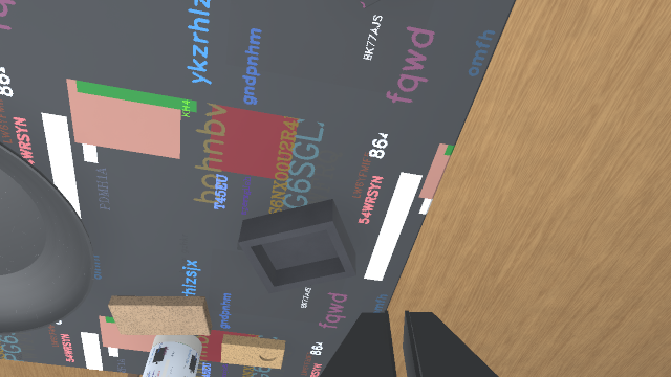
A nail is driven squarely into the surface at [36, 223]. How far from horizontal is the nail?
90 deg.
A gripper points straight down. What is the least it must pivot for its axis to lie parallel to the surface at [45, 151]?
90 deg.
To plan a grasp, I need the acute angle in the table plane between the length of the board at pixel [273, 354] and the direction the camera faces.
81 deg.
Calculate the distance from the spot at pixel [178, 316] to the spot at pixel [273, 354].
118 millimeters.
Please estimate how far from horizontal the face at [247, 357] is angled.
0 deg.
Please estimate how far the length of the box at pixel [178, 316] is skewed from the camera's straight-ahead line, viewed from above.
90 deg.
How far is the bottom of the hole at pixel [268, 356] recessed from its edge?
3 millimeters.
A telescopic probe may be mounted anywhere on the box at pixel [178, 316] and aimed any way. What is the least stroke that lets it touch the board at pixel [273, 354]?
19 millimeters.
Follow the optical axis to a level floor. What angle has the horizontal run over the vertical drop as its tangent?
39 deg.
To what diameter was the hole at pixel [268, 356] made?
19 millimeters.
